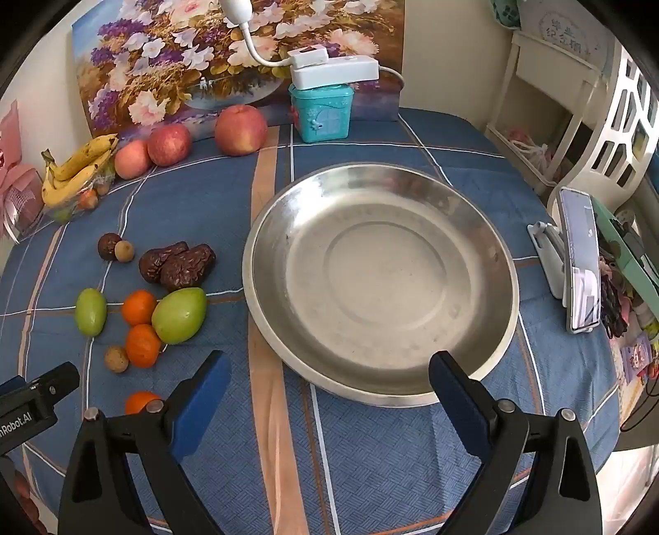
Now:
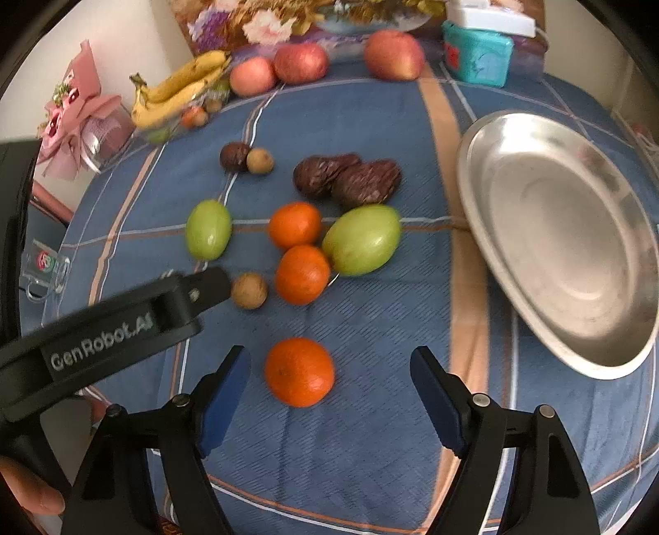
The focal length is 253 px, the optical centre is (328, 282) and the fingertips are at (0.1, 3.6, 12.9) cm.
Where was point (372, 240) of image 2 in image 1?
[177, 318]
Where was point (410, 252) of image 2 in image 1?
[218, 319]
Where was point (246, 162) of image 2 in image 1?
[114, 252]
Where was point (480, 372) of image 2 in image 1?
[279, 410]
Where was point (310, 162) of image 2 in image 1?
[147, 256]
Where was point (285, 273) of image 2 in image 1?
[128, 346]
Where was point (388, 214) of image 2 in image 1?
[192, 294]
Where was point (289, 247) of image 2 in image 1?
[134, 325]
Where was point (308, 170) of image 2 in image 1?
[145, 263]
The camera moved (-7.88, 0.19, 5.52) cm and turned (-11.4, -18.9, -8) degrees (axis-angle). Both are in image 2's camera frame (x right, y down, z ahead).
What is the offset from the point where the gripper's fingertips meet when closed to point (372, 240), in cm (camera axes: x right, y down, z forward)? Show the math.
In image 1: (177, 318)
Lens distortion: too large to triangulate
Depth ≈ 13.7 cm
Right of the camera = (x − centre x) × depth ÷ focal length = (372 − 328) × 13.7 ÷ 253 = 2.4 cm
Down from the camera = (y − centre y) × depth ÷ focal length = (240 − 282) × 13.7 ÷ 253 = -2.3 cm
Offset = (right, down, depth) − fingertips = (2.4, -2.3, 13.7) − (0.1, 3.6, 12.9) = (2.3, -5.9, 0.8) cm
Between the fingers? no
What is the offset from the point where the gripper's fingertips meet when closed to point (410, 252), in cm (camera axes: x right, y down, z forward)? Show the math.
In image 1: (218, 319)
Lens distortion: too large to triangulate
Depth ≈ 16.1 cm
Right of the camera ≈ 5.4 cm
Down from the camera ≈ -2.0 cm
Offset = (right, down, depth) − fingertips = (5.4, -2.0, 16.1) − (0.1, 3.6, 12.9) = (5.3, -5.6, 3.2) cm
Between the fingers? no
